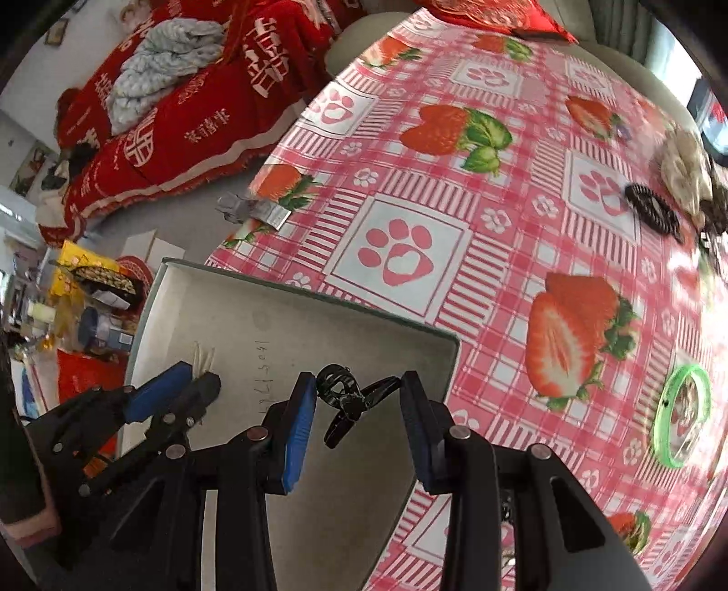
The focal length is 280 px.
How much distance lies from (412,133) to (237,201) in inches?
6.78

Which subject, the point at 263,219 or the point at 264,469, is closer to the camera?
the point at 264,469

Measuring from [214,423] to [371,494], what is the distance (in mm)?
114

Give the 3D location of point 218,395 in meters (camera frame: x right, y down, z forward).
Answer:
(-0.094, 0.058, 0.167)

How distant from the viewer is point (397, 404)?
140 millimetres

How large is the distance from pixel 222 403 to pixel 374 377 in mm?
105

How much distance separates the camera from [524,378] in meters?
0.130

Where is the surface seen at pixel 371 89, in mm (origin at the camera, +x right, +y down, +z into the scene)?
(15, -227, 222)

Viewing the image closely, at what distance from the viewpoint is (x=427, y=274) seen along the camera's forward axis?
0.159 meters

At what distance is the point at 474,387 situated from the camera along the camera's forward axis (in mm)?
137

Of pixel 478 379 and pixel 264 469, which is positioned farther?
pixel 478 379

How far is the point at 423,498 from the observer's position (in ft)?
0.414

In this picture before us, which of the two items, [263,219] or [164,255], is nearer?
[263,219]

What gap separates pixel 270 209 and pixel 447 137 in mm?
151

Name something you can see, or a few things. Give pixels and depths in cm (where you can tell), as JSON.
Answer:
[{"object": "pink strawberry tablecloth", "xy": [455, 205], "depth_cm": 16.6}, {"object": "shallow white box", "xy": [219, 318], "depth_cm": 18.4}, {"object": "green bangle", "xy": [683, 418]}, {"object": "black hair tie", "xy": [651, 207]}]

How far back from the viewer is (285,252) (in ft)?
0.636

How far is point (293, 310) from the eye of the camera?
0.522ft

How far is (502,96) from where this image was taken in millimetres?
183
